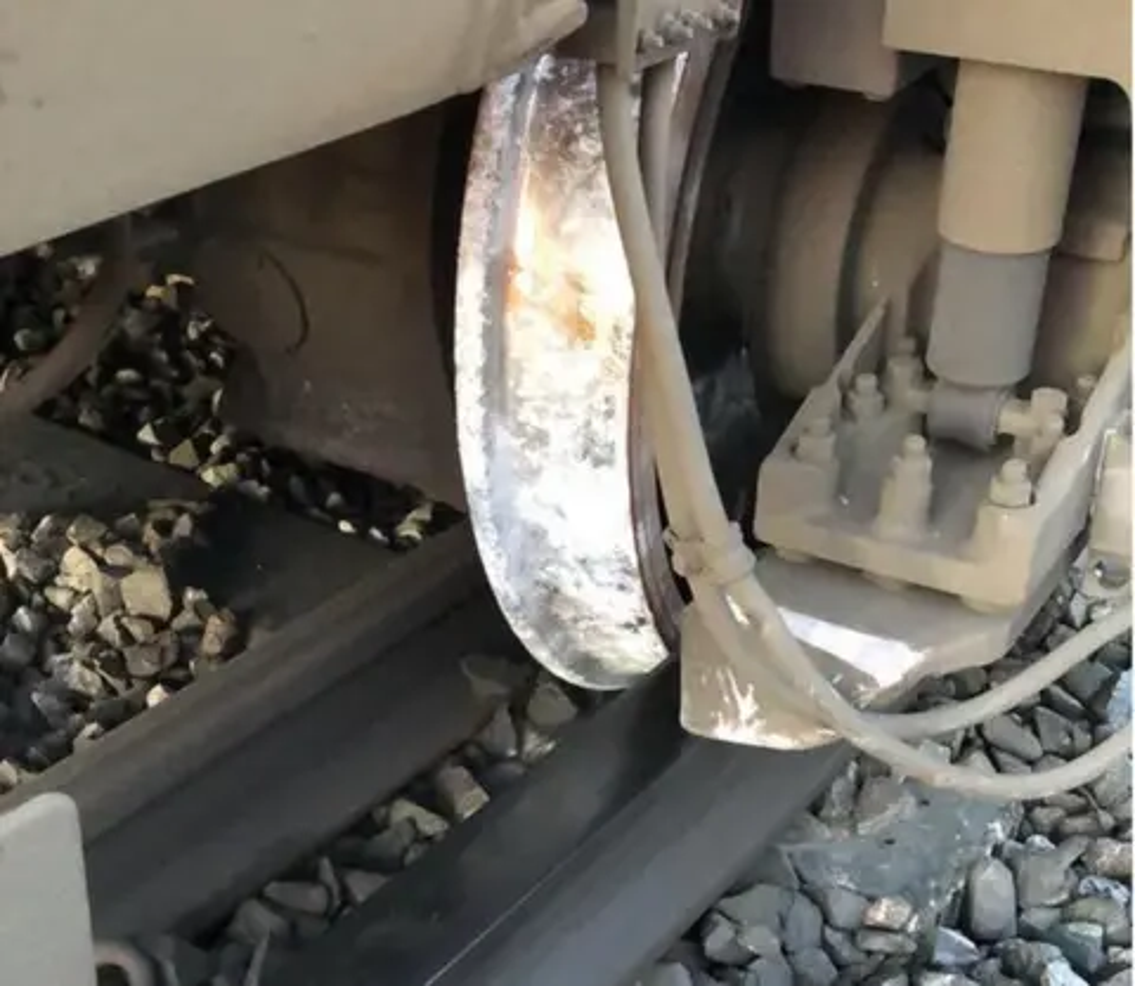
Input: Does the cylindrical metal rod at x=1001, y=218 measure wider than 0.61 ft across? Yes or no?
Output: No.
Input: narrower than 0.3 ft, the bolt at x=906, y=490? Yes or no?
Output: Yes.
Input: Length of the straight line joining the cable at x=1010, y=686 and the cylindrical metal rod at x=1001, y=218? No need to be exact.
Output: ~1 ft.
